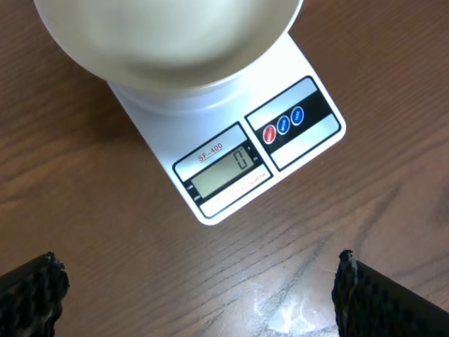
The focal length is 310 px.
1. Ignoring left-right and up-down, how far ahead of the fingers along the approach axis is the scale @ (259, 124)?
17.5cm
2. Please say if the scale @ (259, 124) is on the left or right of the tool.
right
3. distance from fingertips to the display @ (236, 163)?
16.7cm
